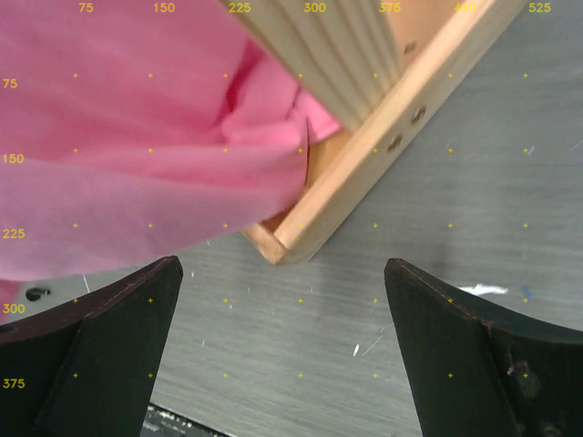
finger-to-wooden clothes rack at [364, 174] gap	10.2 centimetres
